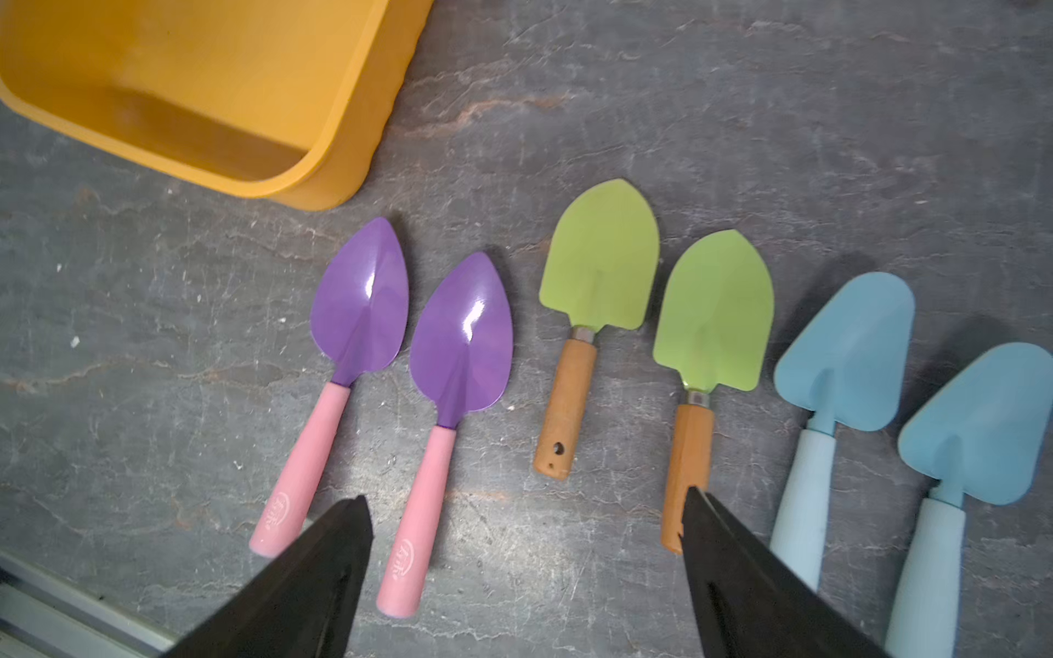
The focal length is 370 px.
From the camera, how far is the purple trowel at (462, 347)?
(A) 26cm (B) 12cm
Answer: A
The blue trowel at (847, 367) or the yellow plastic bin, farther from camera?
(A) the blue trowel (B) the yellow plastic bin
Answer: B
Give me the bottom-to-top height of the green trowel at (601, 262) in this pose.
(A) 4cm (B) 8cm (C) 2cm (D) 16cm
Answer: A
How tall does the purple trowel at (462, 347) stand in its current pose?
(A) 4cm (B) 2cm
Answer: A
